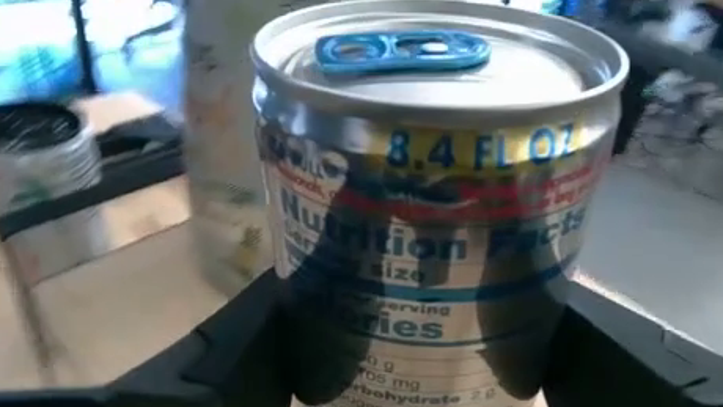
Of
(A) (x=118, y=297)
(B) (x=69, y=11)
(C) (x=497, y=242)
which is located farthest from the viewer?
(B) (x=69, y=11)

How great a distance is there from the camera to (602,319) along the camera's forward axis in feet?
0.255

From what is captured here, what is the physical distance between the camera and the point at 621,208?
219.9 centimetres

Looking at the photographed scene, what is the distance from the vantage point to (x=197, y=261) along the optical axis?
20.6cm

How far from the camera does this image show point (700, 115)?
9.125 ft

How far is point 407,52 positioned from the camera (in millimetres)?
68

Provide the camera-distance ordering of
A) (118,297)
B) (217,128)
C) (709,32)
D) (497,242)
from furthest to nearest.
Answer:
(709,32), (118,297), (217,128), (497,242)

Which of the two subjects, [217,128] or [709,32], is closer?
[217,128]

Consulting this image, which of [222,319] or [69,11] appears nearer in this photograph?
[222,319]

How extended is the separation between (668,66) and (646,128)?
24.00 inches

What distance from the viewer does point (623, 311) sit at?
0.080m

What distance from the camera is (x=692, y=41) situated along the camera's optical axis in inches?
99.01

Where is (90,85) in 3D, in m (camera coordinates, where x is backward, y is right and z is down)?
(-2.343, -1.236, -0.538)

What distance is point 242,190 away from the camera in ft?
0.562

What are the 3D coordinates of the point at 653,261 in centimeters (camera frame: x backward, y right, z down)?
(-192.7, 112.5, 22.4)

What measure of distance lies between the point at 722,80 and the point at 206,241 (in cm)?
272.6

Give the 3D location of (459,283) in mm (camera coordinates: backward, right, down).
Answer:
(-65, 13, 10)

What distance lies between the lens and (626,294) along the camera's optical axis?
5.767 ft

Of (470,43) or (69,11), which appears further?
(69,11)

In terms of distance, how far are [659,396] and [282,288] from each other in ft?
0.181

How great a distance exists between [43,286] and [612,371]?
0.660ft

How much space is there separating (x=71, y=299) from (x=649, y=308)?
6.242 ft
